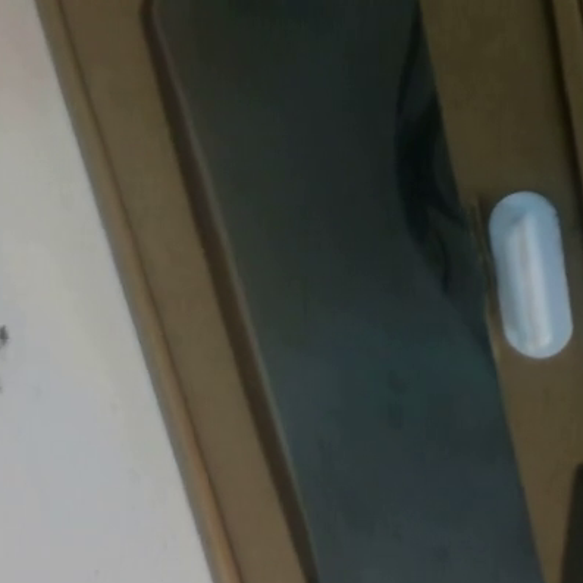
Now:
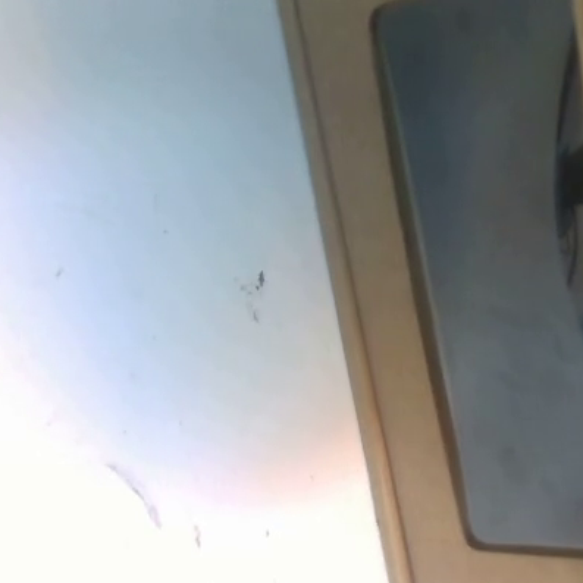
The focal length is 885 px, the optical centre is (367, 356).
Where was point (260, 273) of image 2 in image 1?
[1, 329]
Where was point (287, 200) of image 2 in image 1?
[36, 233]
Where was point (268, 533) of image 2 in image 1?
out of view
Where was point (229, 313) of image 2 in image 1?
out of view
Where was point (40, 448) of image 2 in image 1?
out of view
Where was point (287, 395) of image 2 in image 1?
[54, 475]
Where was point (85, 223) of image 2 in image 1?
out of view
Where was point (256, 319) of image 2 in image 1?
out of view
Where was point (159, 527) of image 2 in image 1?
out of view
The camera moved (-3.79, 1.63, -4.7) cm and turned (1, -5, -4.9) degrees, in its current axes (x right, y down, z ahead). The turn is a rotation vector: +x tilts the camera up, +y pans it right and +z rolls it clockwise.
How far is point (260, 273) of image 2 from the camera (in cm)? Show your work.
In image 1: (1, 329)
Lens distortion: small
Corrected for the turn = (1, 329) rotated by (-1, 5, 4.9) degrees = (91, 318)
Disparity in x = 91 - 260 = -169 px
Pixels from centre = 91 - 367 = -276 px
Depth = (focal length * move right - pixels from centre * move ahead) / disparity = (885 * (-3.79) - (-276) * (-4.7)) / (-169) = (-3354.15 - 1297.2) / (-169) = -4651.35 / (-169) = 27.5 cm
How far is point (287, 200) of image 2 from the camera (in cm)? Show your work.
In image 1: (36, 233)
Lens distortion: small
Corrected for the turn = (36, 233) rotated by (-1, 5, 4.9) degrees = (133, 228)
Disparity in x = 133 - 287 = -154 px
Pixels from centre = 133 - 367 = -234 px
Depth = (focal length * move right - pixels from centre * move ahead) / disparity = (885 * (-3.79) - (-234) * (-4.7)) / (-154) = (-3354.15 - 1099.8) / (-154) = -4453.95 / (-154) = 28.9 cm
